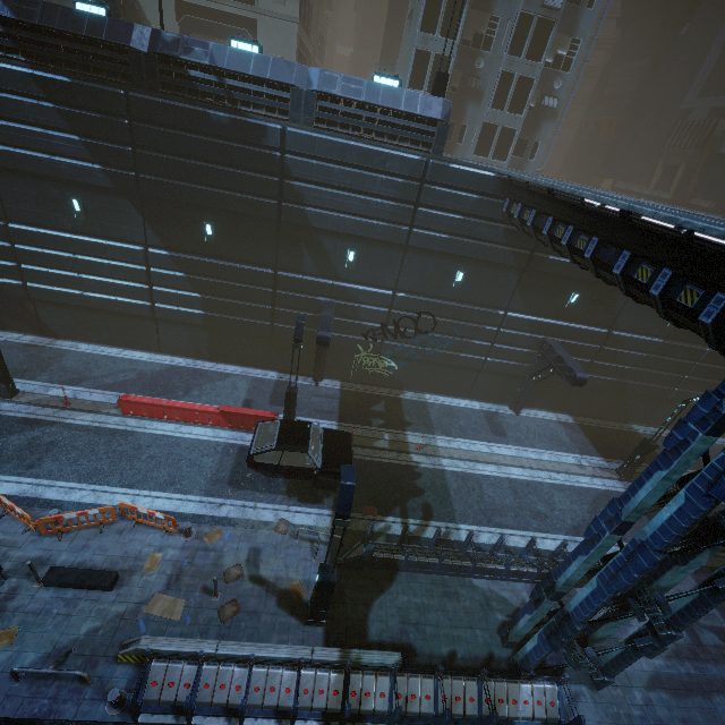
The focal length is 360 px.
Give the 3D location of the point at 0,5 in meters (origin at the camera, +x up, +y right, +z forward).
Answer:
(12.80, -12.96, 12.98)

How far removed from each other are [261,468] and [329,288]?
9.25 metres

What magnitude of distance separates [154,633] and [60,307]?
16738 millimetres

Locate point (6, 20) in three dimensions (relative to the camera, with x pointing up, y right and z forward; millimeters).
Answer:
(12315, -12846, 13070)

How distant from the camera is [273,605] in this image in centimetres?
1094

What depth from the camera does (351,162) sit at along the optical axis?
15125 millimetres

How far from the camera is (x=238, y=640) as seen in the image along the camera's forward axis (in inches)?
396

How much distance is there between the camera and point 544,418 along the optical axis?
2200cm

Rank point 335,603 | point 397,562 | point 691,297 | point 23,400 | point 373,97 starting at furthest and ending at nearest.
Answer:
1. point 23,400
2. point 373,97
3. point 397,562
4. point 335,603
5. point 691,297

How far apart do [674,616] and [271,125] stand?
20040 mm

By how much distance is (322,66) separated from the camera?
1789 inches

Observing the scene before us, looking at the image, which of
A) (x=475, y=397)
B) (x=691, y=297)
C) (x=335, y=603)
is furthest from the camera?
(x=475, y=397)

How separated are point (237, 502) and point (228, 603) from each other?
11.3ft

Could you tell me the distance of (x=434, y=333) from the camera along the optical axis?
64.3ft

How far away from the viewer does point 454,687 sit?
31.4 ft

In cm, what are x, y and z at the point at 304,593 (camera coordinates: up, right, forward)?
(-723, -183, 1137)

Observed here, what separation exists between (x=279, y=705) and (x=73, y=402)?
47.6 ft

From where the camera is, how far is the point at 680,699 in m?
10.9

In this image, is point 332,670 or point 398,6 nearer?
point 332,670

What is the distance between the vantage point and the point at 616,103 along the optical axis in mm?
38438

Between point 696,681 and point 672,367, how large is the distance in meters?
15.5

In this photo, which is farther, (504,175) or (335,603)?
(504,175)

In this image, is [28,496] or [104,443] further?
[104,443]
